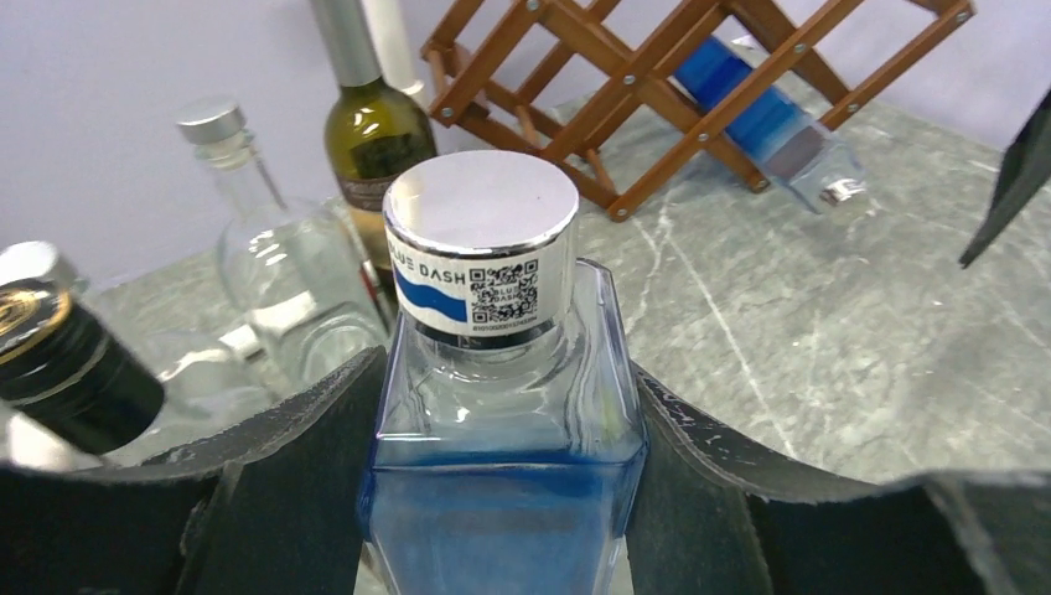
- The blue bottle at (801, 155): which way does the silver cap at (210, 120) have to move to get there, right or left?
= right
- If the robot picked up the silver cap at (210, 120) and carried it to the blue bottle, would that object end up farther from the camera or closer to it than where it started?
= farther
- Would the silver cap at (210, 120) turn out too wide for fingers spreading to 3 inches? (yes/no)
= No
